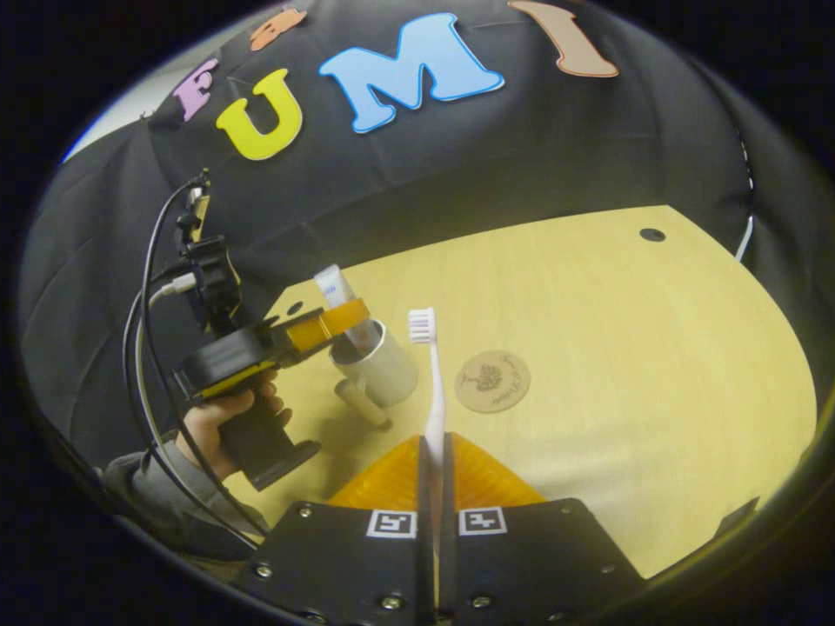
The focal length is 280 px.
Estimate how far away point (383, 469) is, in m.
0.101
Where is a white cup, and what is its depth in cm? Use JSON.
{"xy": [387, 376], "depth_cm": 26.6}
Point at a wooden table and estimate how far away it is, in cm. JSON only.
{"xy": [642, 347], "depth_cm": 23.7}
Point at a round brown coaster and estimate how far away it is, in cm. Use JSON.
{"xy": [492, 381], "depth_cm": 27.5}
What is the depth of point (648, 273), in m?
0.312
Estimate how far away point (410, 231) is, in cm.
65.5
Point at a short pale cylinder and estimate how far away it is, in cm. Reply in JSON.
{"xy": [363, 403], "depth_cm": 22.9}
